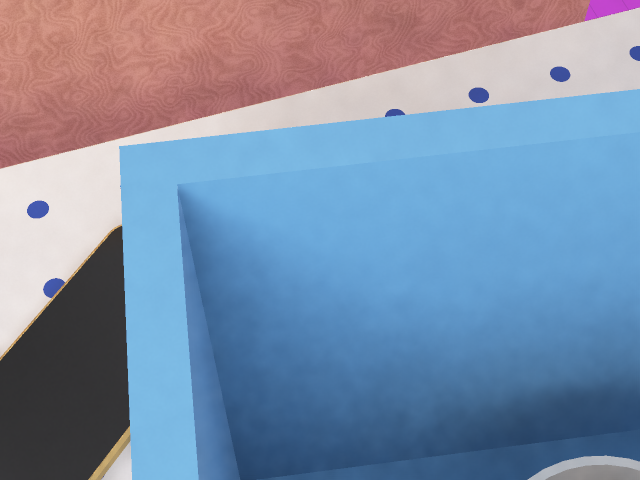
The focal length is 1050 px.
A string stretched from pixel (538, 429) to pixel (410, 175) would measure 20.5 centimeters.
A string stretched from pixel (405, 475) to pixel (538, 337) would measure 11.2 centimeters.
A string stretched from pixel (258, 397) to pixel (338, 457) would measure 7.6 centimeters.
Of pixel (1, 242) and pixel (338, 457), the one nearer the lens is pixel (338, 457).
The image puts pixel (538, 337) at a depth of 36.2 centimeters.
